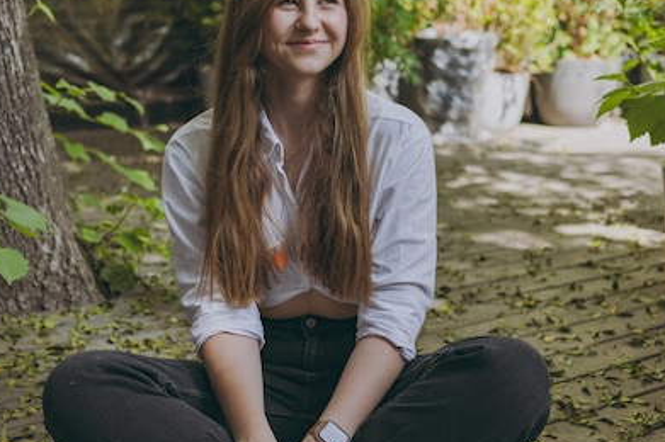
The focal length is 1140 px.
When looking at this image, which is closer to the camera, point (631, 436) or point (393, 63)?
point (631, 436)

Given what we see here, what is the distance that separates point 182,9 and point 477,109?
1.98m

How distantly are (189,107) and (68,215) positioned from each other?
3999mm

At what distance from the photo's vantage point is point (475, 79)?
6.90 meters

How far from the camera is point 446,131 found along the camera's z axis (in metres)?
7.03

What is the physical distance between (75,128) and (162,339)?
4151 millimetres

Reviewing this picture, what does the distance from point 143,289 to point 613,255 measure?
1.69 metres

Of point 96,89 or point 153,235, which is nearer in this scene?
point 96,89

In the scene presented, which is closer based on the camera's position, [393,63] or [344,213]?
[344,213]

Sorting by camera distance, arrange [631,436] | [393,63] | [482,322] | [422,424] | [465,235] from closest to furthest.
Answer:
[422,424]
[631,436]
[482,322]
[465,235]
[393,63]

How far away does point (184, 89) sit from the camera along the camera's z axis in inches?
292

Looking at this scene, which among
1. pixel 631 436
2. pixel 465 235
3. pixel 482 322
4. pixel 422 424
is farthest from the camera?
pixel 465 235

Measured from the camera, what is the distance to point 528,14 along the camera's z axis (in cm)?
718

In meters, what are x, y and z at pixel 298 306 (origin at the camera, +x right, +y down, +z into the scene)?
(-0.07, 0.17, 2.24)

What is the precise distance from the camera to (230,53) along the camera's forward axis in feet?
7.30

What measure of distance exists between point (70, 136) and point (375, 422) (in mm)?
5263

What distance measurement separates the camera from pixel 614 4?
6.13 m

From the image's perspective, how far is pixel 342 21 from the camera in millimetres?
2186

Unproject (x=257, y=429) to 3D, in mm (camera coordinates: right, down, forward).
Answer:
(-129, 359, 1972)

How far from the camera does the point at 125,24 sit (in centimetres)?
720

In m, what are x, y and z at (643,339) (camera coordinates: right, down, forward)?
(0.87, 0.33, 3.18)

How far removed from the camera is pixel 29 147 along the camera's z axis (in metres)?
3.39

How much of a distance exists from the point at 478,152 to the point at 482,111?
0.66 m
